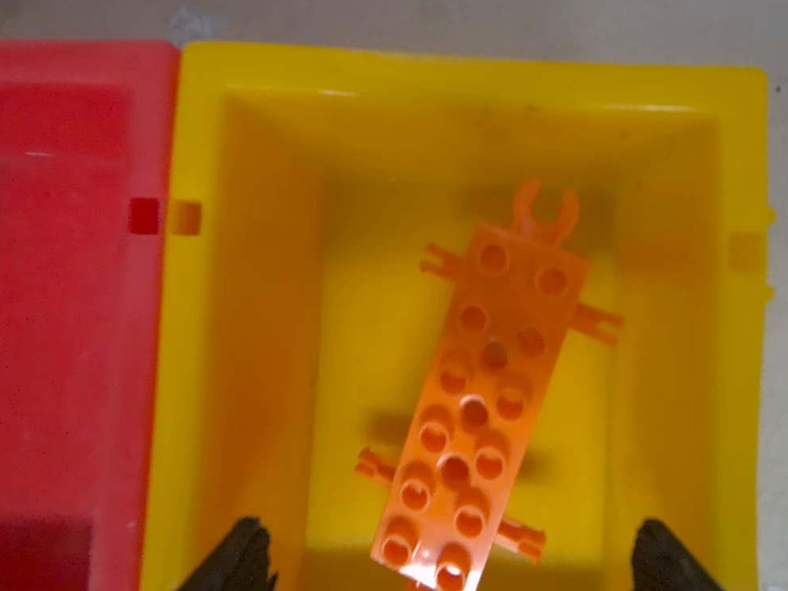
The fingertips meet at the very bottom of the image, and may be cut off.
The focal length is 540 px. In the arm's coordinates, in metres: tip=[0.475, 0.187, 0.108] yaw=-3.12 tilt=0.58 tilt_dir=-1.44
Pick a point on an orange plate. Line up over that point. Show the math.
Orange plate: at (475, 402)
Going straight down, the gripper lands at: (457, 480)
Error right in the picture ≈ 0.004 m
Error up in the picture ≈ 0.019 m
Picture right, in the arm's axes = (cos(yaw), sin(yaw)) = (cos(-3.12), sin(-3.12)) = (-1.000, -0.022)
Picture up, in the arm's axes = (-sin(yaw), cos(yaw)) = (0.022, -1.000)
Move = error right × picture right + error up × picture up = 0.004 × (-1.000, -0.022) + 0.019 × (0.022, -1.000) = (-0.004, -0.019) m
Target = tip + move = (0.475, 0.187) + (-0.004, -0.019) = (0.471, 0.168) m
Length of the move = √((-0.004)² + (-0.019)²) = 0.019 m
Lined up before the move (within 0.02 m)? 0.019 < 0.02, so yes
